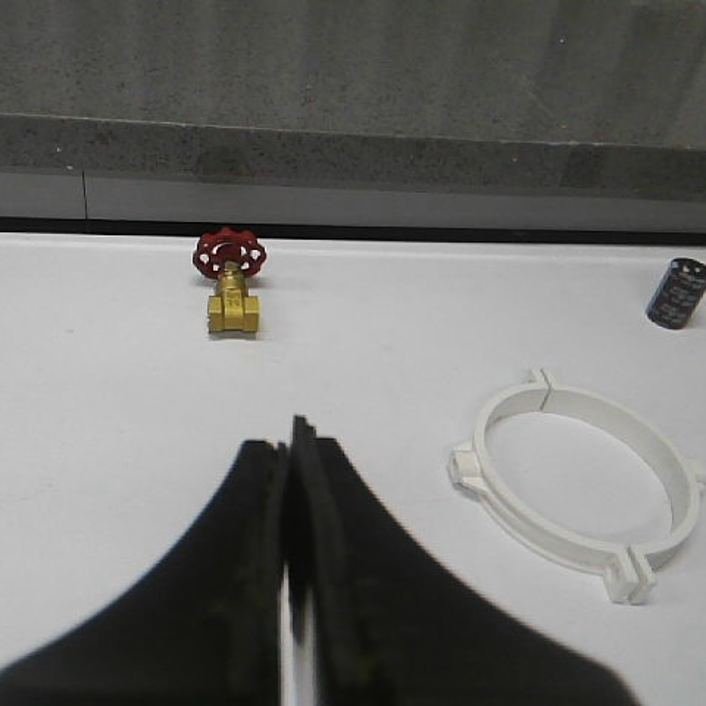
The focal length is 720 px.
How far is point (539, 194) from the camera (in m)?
0.604
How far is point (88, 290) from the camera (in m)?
0.513
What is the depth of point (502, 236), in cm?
62.9
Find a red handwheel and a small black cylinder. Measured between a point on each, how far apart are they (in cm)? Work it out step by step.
Red handwheel: at (224, 246), depth ~ 50.7 cm
Small black cylinder: at (683, 287), depth ~ 52.4 cm
Offset in the image plane ~ 33.1 cm
Depth offset = 52.4 - 50.7 = 1.7 cm
Straight-line distance = sqrt(offset in the image plane**2 + depth offset**2) = sqrt(33.1**2 + 1.7**2) = 33.1 cm
